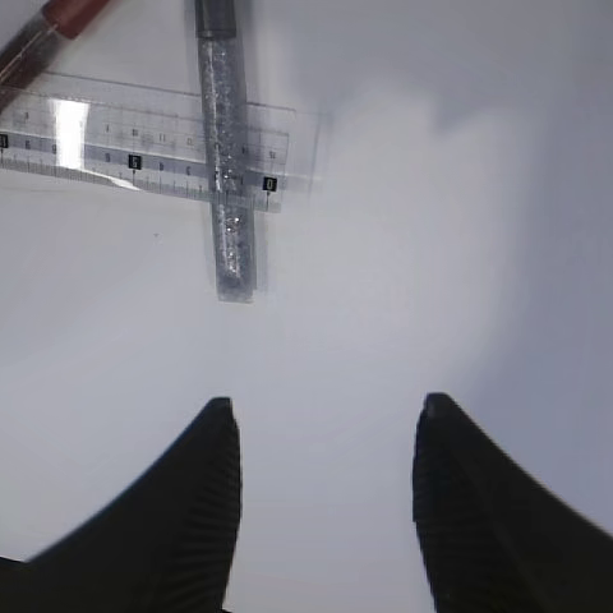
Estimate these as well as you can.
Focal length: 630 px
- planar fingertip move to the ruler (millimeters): 88 to the left, then 30 up
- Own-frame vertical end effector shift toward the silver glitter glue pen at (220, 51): up
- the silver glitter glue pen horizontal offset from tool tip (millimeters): 33 to the left
